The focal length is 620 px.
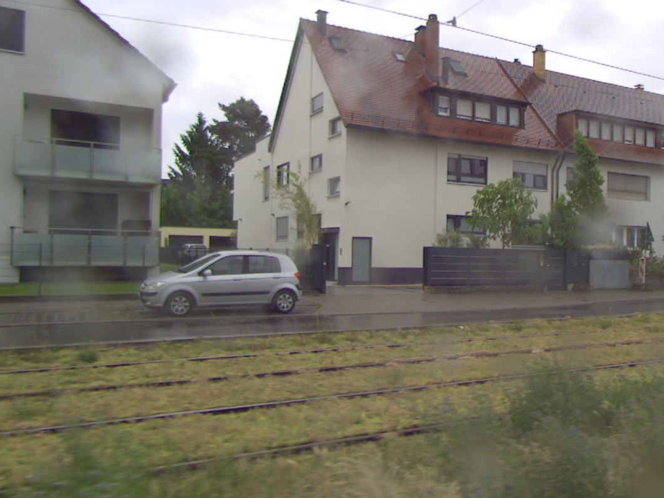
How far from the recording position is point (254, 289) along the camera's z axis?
15.4m

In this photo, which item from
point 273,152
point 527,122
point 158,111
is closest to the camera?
point 158,111

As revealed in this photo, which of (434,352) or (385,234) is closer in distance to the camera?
(434,352)

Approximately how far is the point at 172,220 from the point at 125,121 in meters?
37.4

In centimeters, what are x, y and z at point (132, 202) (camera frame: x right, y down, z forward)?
(-739, -166, 2468)

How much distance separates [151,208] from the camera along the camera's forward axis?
23750 millimetres

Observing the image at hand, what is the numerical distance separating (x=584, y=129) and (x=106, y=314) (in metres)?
26.7

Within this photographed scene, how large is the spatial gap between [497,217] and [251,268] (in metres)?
11.6

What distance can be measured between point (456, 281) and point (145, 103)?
12.9 metres

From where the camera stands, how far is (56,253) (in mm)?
22087

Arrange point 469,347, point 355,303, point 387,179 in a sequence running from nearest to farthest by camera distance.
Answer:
1. point 469,347
2. point 355,303
3. point 387,179

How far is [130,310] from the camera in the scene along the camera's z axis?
14906mm

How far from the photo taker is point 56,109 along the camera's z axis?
23.7 meters

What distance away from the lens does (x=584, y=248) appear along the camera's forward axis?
25.1 m

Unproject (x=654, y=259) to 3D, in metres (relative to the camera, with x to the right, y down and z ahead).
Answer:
(14.82, 0.47, 26.58)

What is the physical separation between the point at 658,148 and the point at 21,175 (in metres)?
31.0

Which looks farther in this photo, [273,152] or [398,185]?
[273,152]

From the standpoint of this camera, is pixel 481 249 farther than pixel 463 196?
No

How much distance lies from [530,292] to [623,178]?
1525cm

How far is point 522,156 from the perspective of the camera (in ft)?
96.8

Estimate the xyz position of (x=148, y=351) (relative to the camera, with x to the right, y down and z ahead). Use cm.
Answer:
(-258, 141, 934)

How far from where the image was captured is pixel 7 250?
850 inches

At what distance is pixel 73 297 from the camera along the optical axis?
57.9ft
